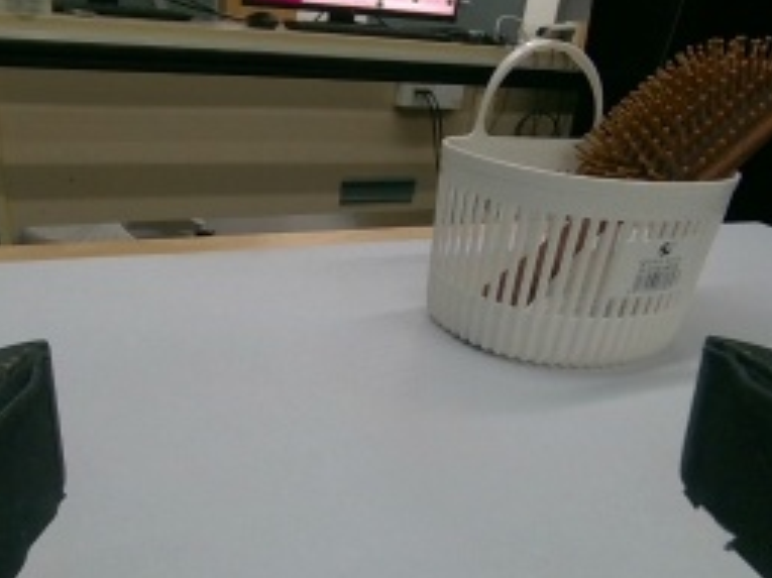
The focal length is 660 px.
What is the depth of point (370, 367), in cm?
33.3
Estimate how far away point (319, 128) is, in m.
1.565
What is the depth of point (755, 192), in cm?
110.1
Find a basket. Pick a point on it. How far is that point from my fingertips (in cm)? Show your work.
Where the fingertips would meet: at (356, 367), depth: about 11.4 cm
Basket: at (570, 252), depth: about 31.3 cm
Forward = object depth - fingertip depth = 31.3 - 11.4 = 19.9 cm
Right of the fingertips: about 11.9 cm
Down from the fingertips: about -4.2 cm
Distance = sqrt(forward^2 + right^2 + down^2) = sqrt(19.9^2 + 11.9^2 + (-4.2)^2) = 23.6 cm
